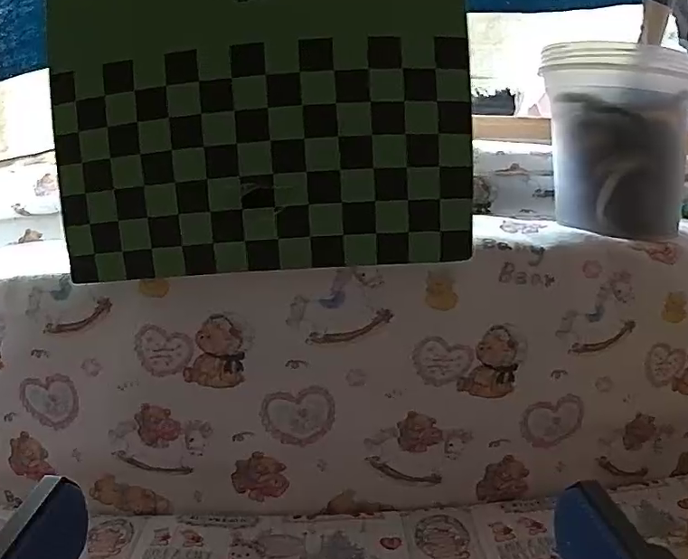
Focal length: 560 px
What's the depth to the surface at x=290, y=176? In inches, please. 8.5 in
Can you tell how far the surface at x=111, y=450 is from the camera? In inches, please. 10.4 in
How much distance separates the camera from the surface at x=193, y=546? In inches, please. 9.7 in
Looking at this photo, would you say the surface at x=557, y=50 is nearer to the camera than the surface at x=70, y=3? no
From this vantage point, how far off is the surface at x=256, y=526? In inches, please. 10.5 in
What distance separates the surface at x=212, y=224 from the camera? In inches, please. 8.6 in
